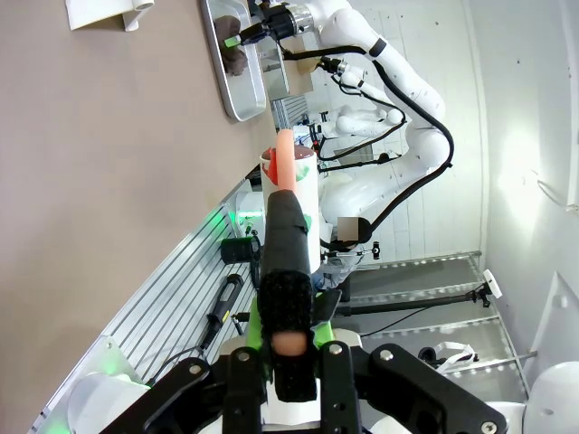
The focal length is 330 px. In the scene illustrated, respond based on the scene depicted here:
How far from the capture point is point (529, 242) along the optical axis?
9.237 feet

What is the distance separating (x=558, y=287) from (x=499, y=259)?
1.42 metres

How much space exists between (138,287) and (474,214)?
4.62 metres

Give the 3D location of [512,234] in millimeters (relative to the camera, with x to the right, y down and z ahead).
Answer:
(2519, 8, 3225)

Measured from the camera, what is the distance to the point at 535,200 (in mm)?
2645

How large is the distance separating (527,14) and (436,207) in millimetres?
2809

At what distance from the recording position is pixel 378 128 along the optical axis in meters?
2.12

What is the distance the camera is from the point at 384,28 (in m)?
3.38

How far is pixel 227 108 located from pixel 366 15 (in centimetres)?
367.4

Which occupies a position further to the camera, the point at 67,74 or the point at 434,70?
the point at 434,70

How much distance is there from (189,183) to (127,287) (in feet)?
0.80

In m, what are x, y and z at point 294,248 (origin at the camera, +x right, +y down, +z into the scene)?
(0.000, 0.006, 0.128)

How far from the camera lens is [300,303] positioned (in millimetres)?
114

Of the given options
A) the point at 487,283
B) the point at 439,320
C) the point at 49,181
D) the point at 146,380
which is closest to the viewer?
the point at 49,181

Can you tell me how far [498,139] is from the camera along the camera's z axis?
331.4 cm

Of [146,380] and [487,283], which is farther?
[487,283]

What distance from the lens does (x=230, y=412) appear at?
0.08 meters

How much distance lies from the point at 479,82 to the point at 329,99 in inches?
78.32

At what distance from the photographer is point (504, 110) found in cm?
300.2

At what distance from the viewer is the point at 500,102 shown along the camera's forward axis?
3.05 metres

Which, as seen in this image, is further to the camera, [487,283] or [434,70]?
[434,70]

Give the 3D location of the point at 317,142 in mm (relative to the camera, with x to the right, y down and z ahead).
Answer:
(166, -672, 2328)

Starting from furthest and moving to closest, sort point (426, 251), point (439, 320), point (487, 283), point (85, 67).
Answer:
1. point (426, 251)
2. point (439, 320)
3. point (487, 283)
4. point (85, 67)
